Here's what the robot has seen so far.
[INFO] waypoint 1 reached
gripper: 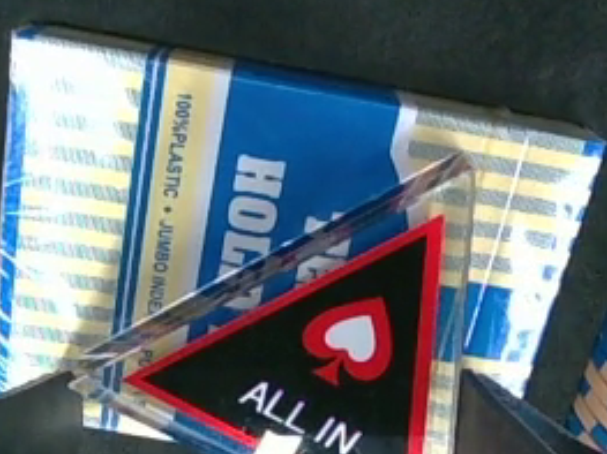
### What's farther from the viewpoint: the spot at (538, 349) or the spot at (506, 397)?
The spot at (538, 349)

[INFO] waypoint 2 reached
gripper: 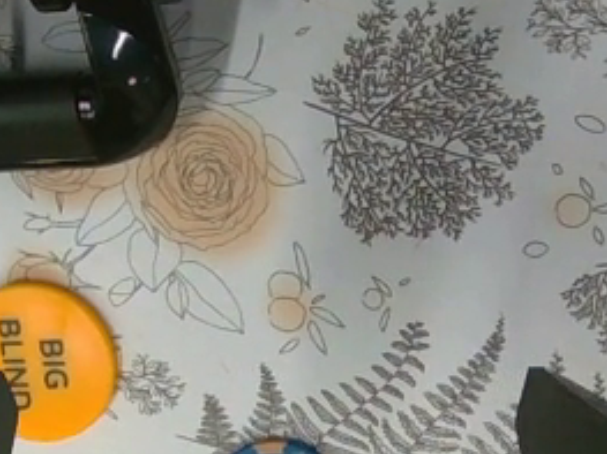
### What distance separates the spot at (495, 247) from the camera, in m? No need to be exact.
0.24 m

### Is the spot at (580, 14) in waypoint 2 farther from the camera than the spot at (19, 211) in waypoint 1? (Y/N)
Y

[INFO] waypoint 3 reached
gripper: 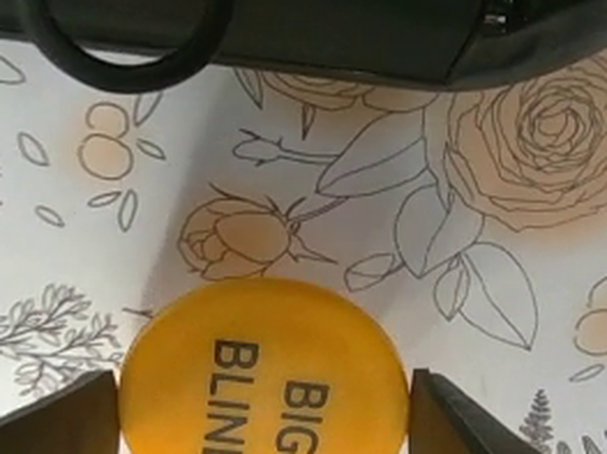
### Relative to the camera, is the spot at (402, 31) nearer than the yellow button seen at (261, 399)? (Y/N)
Y

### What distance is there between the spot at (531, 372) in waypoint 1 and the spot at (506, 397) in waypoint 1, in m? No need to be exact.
0.03 m

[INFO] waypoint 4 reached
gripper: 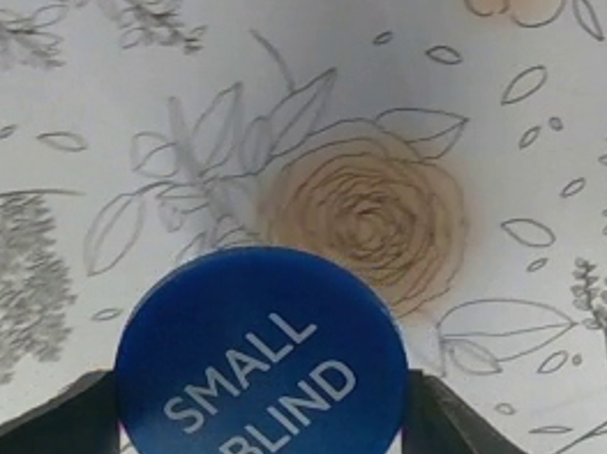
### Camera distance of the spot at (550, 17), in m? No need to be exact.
0.16 m

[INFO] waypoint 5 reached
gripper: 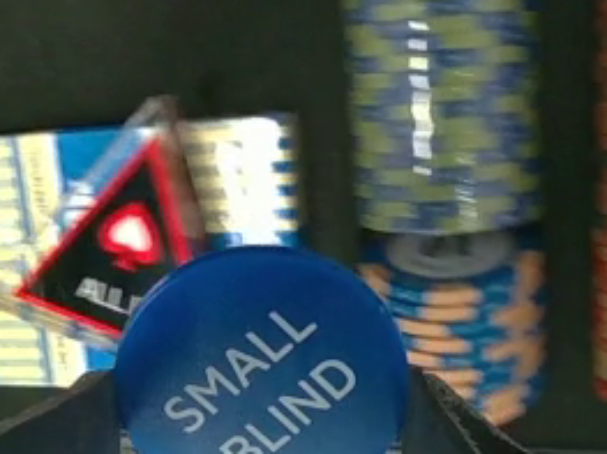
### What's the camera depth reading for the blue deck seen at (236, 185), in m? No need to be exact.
0.20 m

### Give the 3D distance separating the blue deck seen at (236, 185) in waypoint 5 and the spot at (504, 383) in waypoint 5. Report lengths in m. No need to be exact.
0.07 m

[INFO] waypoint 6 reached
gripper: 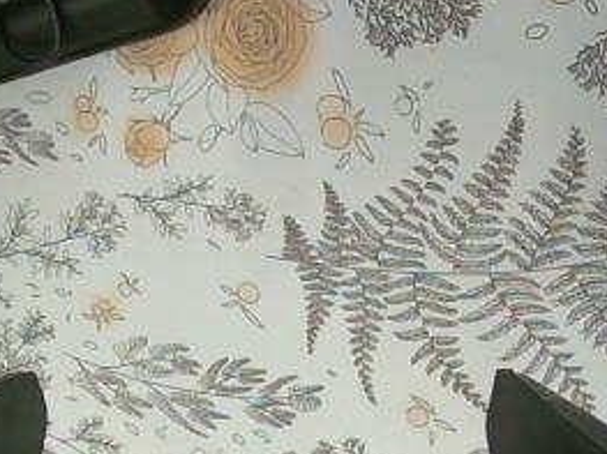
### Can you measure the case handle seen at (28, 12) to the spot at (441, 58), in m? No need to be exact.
0.14 m

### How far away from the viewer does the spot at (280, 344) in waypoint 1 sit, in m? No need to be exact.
0.14 m

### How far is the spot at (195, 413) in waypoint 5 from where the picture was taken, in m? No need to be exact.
0.14 m

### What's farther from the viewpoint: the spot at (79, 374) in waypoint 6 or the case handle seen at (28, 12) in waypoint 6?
The spot at (79, 374) in waypoint 6

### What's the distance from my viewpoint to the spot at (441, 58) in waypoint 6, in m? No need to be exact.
0.28 m

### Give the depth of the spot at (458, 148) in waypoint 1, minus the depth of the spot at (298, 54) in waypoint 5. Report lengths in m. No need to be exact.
-0.07 m

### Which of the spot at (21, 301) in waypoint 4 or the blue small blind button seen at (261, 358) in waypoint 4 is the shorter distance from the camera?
The blue small blind button seen at (261, 358) in waypoint 4

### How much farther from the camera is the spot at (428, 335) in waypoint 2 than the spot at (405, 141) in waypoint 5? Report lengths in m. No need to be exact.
0.06 m

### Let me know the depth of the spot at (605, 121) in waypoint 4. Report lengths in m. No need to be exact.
0.16 m

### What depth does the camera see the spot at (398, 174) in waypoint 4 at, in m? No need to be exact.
0.17 m

